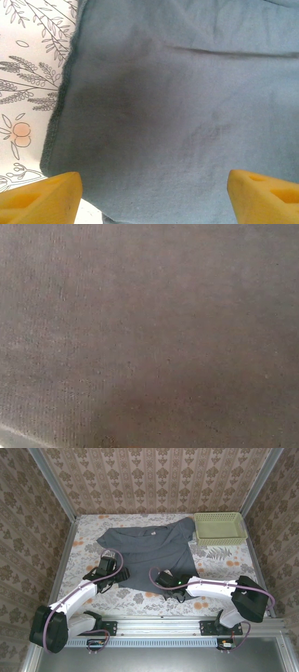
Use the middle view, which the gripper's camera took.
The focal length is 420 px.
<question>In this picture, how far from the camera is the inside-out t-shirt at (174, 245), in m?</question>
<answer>About 0.119 m.</answer>
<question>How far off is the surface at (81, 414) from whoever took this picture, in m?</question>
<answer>Estimated at 0.117 m.</answer>
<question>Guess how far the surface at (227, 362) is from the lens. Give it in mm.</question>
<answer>It's 125 mm away.</answer>
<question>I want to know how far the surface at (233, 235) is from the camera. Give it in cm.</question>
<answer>The surface at (233, 235) sits about 12.1 cm away.</answer>
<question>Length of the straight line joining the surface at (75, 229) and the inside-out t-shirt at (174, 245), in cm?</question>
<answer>I'd say 2.8 cm.</answer>
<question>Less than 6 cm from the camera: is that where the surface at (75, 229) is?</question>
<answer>no</answer>
